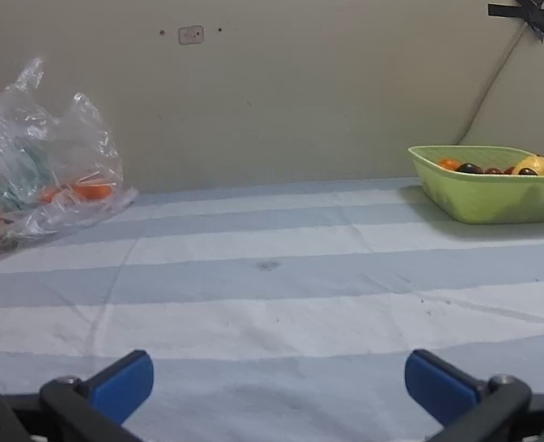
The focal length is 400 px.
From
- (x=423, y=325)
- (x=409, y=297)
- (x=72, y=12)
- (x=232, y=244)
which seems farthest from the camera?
(x=72, y=12)

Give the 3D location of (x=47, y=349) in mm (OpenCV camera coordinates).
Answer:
(-157, 85, 237)

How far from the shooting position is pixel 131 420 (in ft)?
0.60

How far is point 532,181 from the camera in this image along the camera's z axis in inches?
12.73

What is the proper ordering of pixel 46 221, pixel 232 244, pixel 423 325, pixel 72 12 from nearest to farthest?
1. pixel 423 325
2. pixel 232 244
3. pixel 46 221
4. pixel 72 12

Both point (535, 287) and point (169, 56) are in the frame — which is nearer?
point (535, 287)

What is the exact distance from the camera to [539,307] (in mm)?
228

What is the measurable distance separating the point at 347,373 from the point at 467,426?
14.2cm

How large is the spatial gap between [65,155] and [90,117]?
0.06 m

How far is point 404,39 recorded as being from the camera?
0.48 m

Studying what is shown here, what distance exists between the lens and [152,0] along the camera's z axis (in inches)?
18.10

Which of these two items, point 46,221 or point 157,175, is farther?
point 157,175

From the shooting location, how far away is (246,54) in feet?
1.61

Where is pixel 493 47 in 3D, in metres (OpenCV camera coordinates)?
(0.311, -0.257, 0.474)

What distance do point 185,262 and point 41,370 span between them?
15.6 centimetres

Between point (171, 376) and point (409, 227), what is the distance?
0.842 ft

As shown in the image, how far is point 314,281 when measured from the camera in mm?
290

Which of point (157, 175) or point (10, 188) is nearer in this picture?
point (10, 188)

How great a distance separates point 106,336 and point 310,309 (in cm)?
14.0

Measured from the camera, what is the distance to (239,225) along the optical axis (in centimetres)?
40.3

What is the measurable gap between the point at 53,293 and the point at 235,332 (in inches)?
7.03

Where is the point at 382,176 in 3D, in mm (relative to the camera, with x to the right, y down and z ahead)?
(157, -65, 555)

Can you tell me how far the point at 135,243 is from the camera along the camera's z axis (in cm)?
38.6
